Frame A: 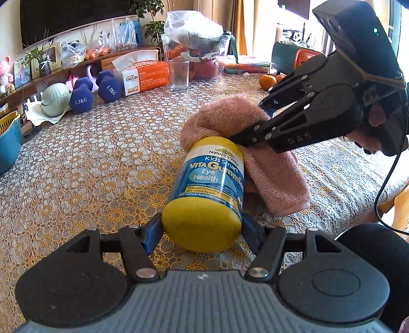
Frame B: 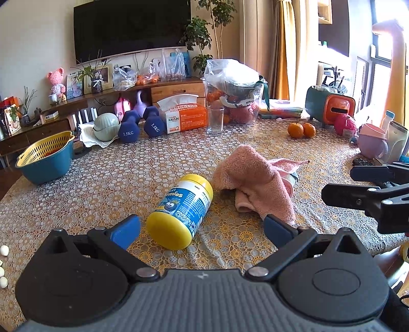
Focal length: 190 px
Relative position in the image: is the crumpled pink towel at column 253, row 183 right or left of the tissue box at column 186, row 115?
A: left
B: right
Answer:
B
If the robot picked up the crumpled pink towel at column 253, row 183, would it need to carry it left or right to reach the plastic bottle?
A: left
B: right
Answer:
A
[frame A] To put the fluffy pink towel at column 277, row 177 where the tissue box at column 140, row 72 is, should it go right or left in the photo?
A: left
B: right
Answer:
A
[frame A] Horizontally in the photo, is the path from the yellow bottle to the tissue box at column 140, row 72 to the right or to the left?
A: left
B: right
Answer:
A
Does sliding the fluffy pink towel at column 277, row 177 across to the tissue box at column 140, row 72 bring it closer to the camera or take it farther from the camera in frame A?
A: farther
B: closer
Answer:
A
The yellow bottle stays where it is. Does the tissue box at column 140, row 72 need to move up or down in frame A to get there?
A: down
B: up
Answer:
A
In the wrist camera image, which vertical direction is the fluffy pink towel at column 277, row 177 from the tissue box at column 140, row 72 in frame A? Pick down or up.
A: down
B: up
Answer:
A
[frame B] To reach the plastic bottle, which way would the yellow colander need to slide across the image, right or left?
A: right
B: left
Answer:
A
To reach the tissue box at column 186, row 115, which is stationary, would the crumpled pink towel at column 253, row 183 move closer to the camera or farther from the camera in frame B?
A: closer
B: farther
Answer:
B
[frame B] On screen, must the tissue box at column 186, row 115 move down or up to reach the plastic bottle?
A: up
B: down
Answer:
B
